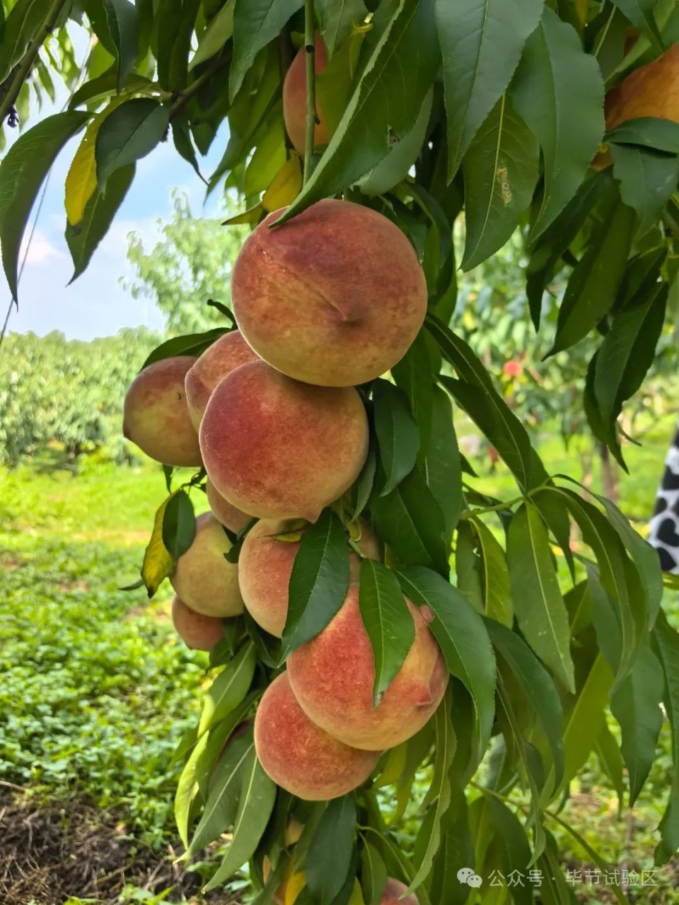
**the depth at the cluster of peaches? No need to be exact. Say it as you would aloud.**
Fifty-one centimetres.

**Next, the distance between pixel (x=578, y=602) and the red-blushed peach seen at (x=329, y=293). No need to be exact. Say it as you would aloud.**
Thirty-eight centimetres.

**camera to the yellowing leaf seen at (x=85, y=167) distance pls
No need to be exact. Say it as you would aloud.**
Sixty-three centimetres.

**How far is the red-blushed peach seen at (x=329, y=293) from me, looking through this camera? No need to be exact. Say it as you would aloud.**
Forty-seven centimetres.

**What is the direct line distance between the yellowing leaf seen at (x=85, y=167) and the cluster of peaches seen at (x=296, y=471)? No need to be exact. Say it as you would aloud.**
Twenty-three centimetres.

**Give the depth of the green leaf seen at (x=559, y=109) relative to the camera. No need to be exact. Say it as you would aloud.**
Forty-five centimetres.

